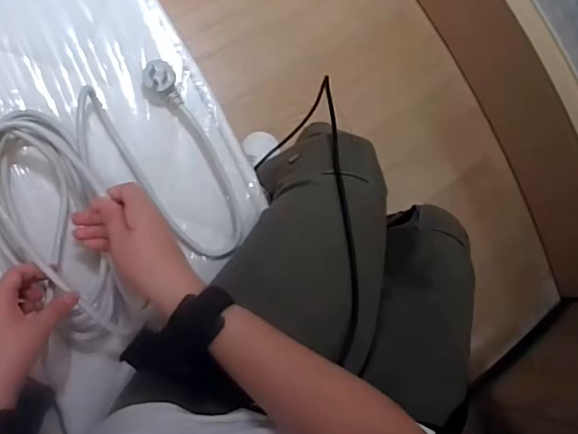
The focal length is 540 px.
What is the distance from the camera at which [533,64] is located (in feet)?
3.332

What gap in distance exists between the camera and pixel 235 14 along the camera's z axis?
40.56 inches

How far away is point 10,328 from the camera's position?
36.7cm

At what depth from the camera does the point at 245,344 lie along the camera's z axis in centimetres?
37.2

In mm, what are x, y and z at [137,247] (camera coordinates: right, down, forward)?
(-113, 23, 393)

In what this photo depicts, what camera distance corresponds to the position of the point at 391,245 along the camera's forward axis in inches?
24.20

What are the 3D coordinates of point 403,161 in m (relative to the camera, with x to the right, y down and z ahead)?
(0.241, -0.105, 1.096)

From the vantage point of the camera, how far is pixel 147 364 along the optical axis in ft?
1.476

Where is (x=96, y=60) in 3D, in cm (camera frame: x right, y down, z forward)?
(-19.2, -16.0, 50.5)

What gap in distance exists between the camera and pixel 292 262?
465 mm

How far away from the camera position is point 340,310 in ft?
1.531

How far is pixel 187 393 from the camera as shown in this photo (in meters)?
0.433
